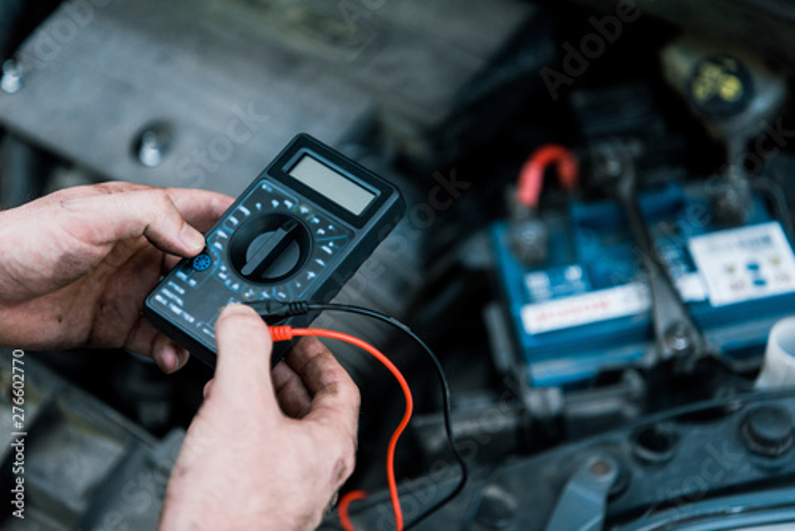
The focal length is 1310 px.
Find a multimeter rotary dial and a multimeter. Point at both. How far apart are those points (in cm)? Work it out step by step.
Multimeter rotary dial: pixel (269, 248), depth: about 59.2 cm
Multimeter: pixel (279, 245), depth: about 59.6 cm
Offset in the image plane: about 0.4 cm
Depth offset = 59.6 - 59.2 = 0.4 cm
Straight-line distance = sqrt(offset in the image plane^2 + depth offset^2) = sqrt(0.4^2 + 0.4^2) = 0.6 cm
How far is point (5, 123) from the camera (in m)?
0.769
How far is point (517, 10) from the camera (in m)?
0.788
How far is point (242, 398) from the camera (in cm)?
53.1
